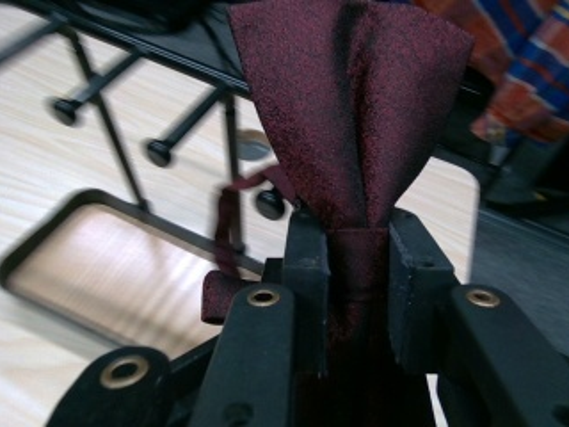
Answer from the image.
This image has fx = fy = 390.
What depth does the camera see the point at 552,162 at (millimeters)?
1277 millimeters
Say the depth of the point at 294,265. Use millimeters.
77 millimeters
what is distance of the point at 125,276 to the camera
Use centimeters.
31.2 centimeters
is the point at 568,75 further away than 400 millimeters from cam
Yep
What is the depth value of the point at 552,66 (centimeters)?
76.9 centimeters
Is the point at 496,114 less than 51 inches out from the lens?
Yep
